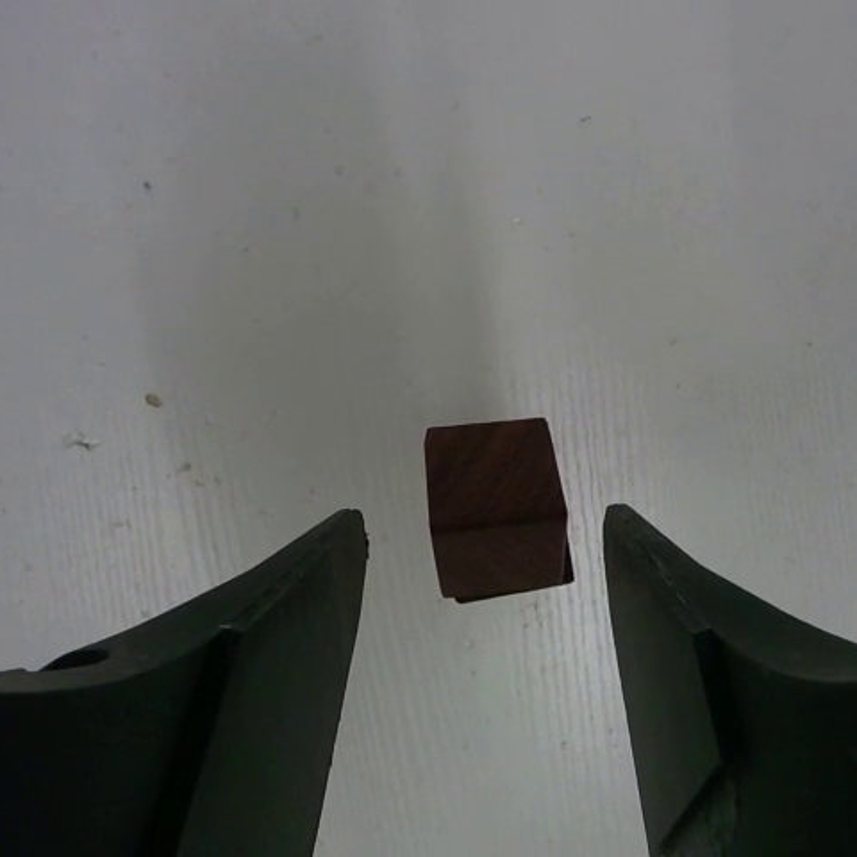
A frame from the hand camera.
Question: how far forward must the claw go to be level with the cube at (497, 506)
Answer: Estimated 0.6 centimetres.

